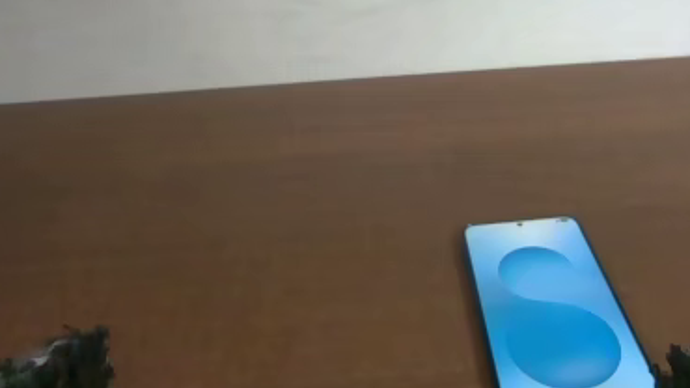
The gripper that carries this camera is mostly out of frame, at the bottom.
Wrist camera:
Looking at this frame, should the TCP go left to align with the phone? Nope
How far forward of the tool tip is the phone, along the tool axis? About 6.2 inches
